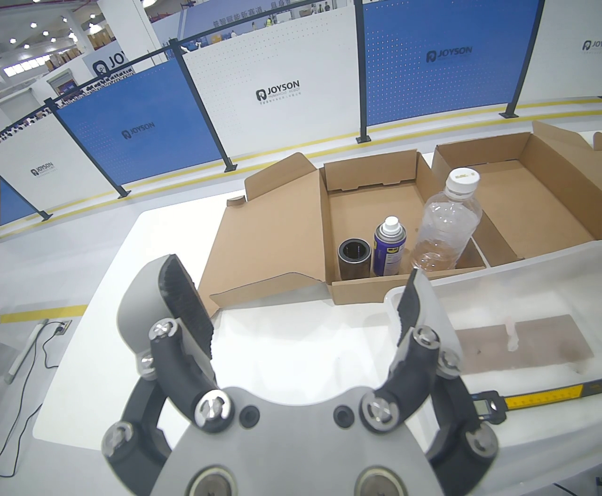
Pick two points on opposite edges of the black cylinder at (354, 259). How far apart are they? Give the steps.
Physical span ≈ 4.6 cm
Opposite edges: (338, 259), (370, 259)
Span in the image = 370 − 338 = 32 px
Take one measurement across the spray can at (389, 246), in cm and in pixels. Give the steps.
Physical span ≈ 4.1 cm
Opposite edges: (373, 245), (403, 247)
Span in the image = √((403 − 373)² + (247 − 245)²) = 30 px
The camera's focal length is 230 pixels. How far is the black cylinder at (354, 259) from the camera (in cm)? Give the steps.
Depth = focal length × physical span / span in the image = 230 × 4.6 / 32 = 33.1 cm
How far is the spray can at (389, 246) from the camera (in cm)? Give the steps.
Depth = focal length × physical span / span in the image = 230 × 4.1 / 30 = 31.4 cm
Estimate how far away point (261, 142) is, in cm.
239.3
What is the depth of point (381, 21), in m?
1.625
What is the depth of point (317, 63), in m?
1.854
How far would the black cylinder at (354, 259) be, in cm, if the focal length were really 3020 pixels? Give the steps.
Depth = focal length × physical span / span in the image = 3020 × 4.6 / 32 = 434.1 cm
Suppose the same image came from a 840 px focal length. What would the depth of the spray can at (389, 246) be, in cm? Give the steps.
Depth = focal length × physical span / span in the image = 840 × 4.1 / 30 = 114.8 cm
